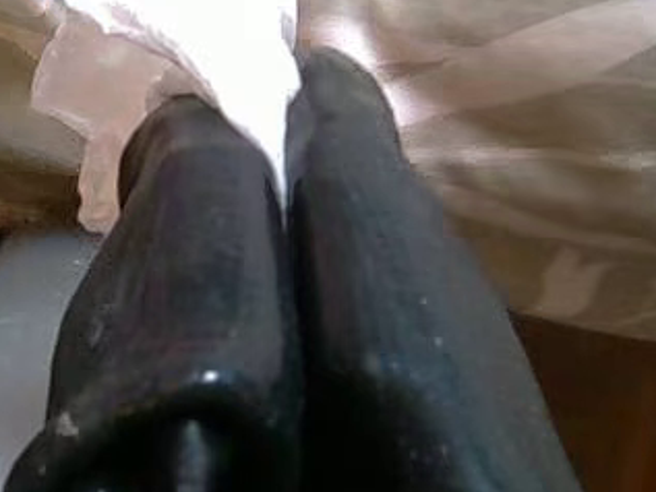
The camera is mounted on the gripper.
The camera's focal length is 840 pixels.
The estimated depth of the crumpled white tissue @ column 172, row 40 from the camera is 3.3 in.
Of the two, the spot at pixel column 580, row 240 and the spot at pixel column 414, row 17, the farther is the spot at pixel column 580, row 240.
The distance between the camera and the spot at pixel column 377, row 11 comes out to 9.1 in.
From where the picture was taken, the spot at pixel column 503, row 162 is about 10.7 in away.
When the spot at pixel column 599, row 242 and the spot at pixel column 332, row 36 are compared by distance to the camera, the closer is the spot at pixel column 332, row 36.
